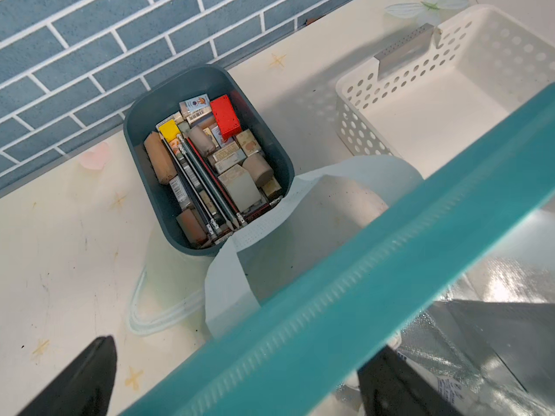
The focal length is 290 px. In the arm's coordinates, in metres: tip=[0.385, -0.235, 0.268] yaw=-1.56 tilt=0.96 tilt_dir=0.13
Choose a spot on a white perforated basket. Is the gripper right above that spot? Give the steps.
White perforated basket: pixel (414, 113)
Spot straight below the gripper: (276, 337)
Error right in the image ≈ 0.208 m
Error up in the image ≈ 0.252 m
Image right, in the arm's axes = (cos(yaw), sin(yaw)) = (cos(-1.56), sin(-1.56)) = (0.011, -1.000)
Image up, in the arm's axes = (-sin(yaw), cos(yaw)) = (1.000, 0.011)
Move = error right · image right + error up · image up = 0.208 · (0.011, -1.000) + 0.252 · (1.000, 0.011) = (0.254, -0.205) m
Goal = tip + move = (0.385, -0.235) + (0.254, -0.205) = (0.639, -0.440) m
Length of the move = √(0.254² + (-0.205)²) = 0.326 m
Lined up (within 0.02 m)? 0.326 ≥ 0.02, so no
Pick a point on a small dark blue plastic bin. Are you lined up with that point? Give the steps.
Small dark blue plastic bin: pixel (208, 80)
Spot straight below the gripper: (276, 337)
Error right in the image ≈ -0.077 m
Error up in the image ≈ 0.322 m
Image right, in the arm's axes = (cos(yaw), sin(yaw)) = (cos(-1.56), sin(-1.56)) = (0.011, -1.000)
Image up, in the arm's axes = (-sin(yaw), cos(yaw)) = (1.000, 0.011)
Move = error right · image right + error up · image up = -0.077 · (0.011, -1.000) + 0.322 · (1.000, 0.011) = (0.321, 0.081) m
Goal = tip + move = (0.385, -0.235) + (0.321, 0.081) = (0.706, -0.154) m
Length of the move = √(0.321² + 0.081²) = 0.331 m
Lined up (within 0.02 m)? 0.331 ≥ 0.02, so no
